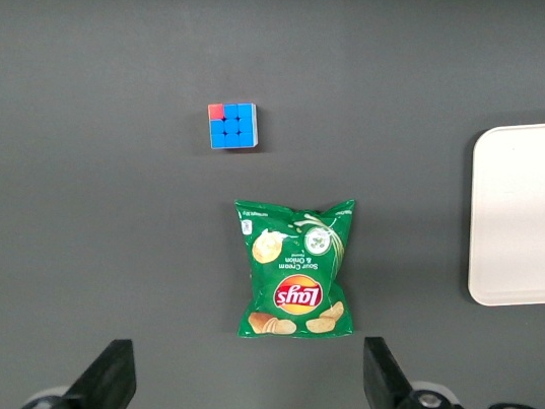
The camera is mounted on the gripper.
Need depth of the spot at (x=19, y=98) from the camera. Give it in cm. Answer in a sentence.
The z-distance from the camera to the spot at (x=19, y=98) is 54.0 centimetres.
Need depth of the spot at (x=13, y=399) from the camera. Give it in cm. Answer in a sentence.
The z-distance from the camera to the spot at (x=13, y=399) is 66.0 centimetres.
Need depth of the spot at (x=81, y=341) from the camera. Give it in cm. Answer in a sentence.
The z-distance from the camera to the spot at (x=81, y=341) is 61.1 centimetres.
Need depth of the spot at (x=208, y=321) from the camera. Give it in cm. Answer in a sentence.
The z-distance from the camera to the spot at (x=208, y=321) is 60.2 centimetres.
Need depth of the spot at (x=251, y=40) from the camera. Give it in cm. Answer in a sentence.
The z-distance from the camera to the spot at (x=251, y=40) is 52.0 centimetres.
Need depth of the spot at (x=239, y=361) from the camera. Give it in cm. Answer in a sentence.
The z-distance from the camera to the spot at (x=239, y=361) is 61.3 centimetres.
